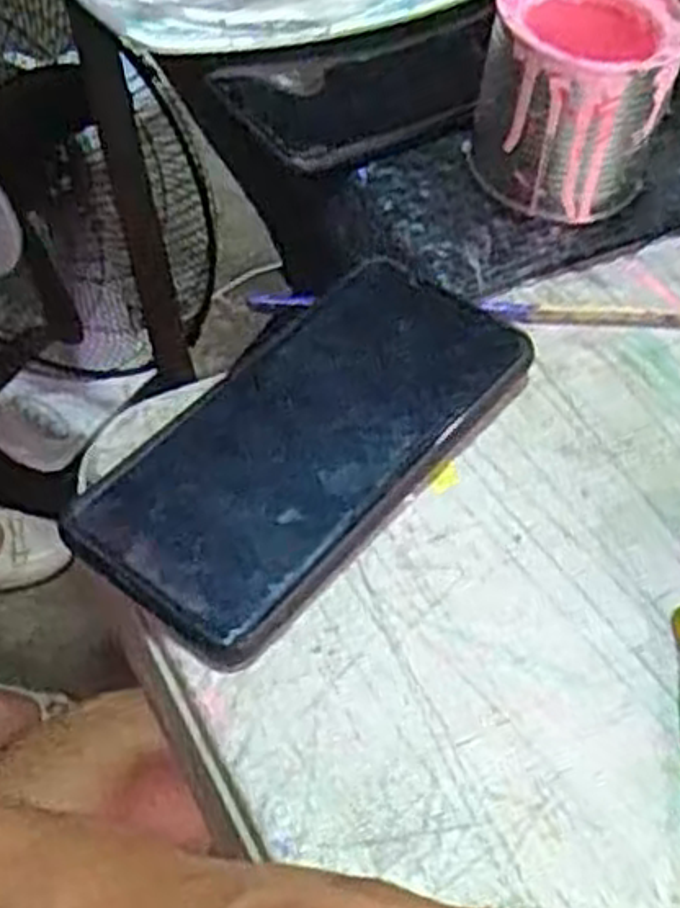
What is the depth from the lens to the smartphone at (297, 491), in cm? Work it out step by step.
Edges: (447, 289), (135, 604)
Real size across the line of sight ≈ 14.8 cm
Apparent size = √((447 - 135)² + (604 - 289)²) = 443 px
Focal length ≈ 1110 px
Distance = focal length × real size / apparent size = 1110 × 14.8 / 443 = 37.1 cm
